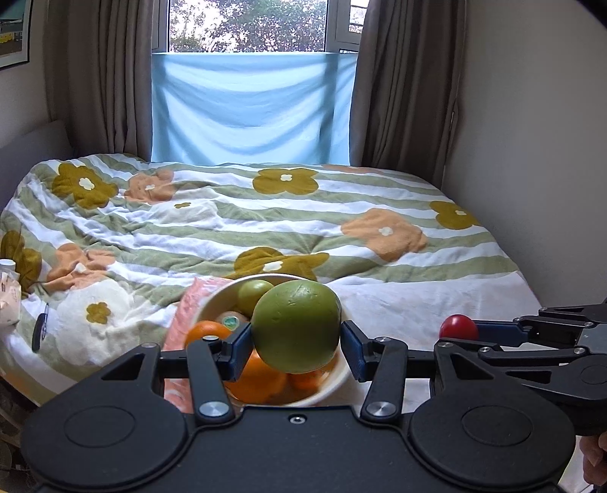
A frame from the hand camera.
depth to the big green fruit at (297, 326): 0.127 m
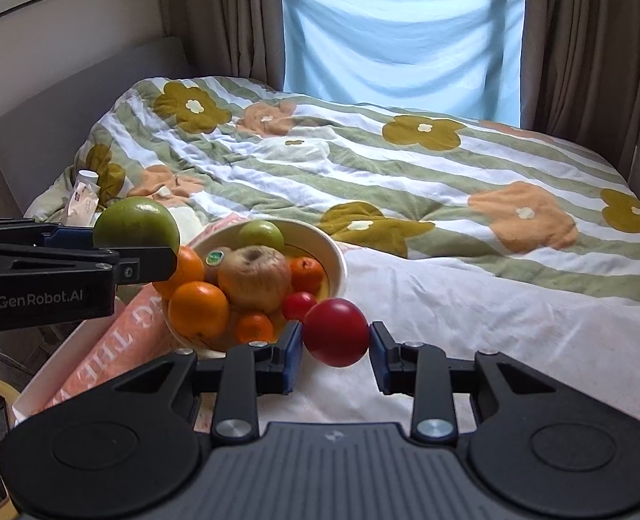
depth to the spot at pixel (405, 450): 0.052 m
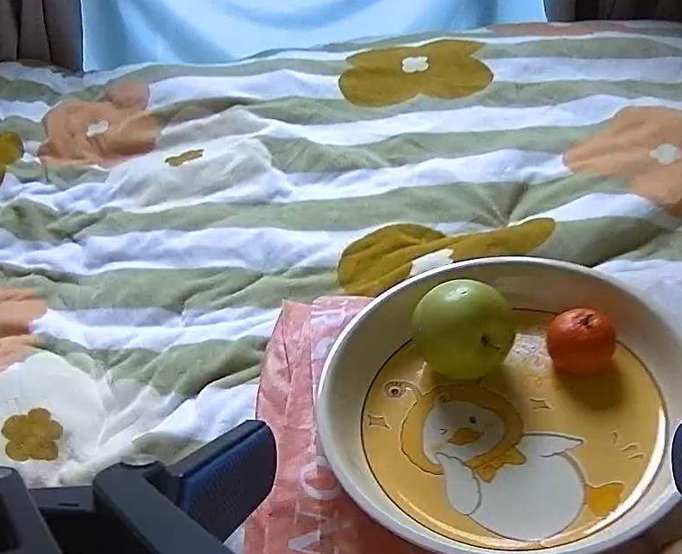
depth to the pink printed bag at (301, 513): 0.307 m
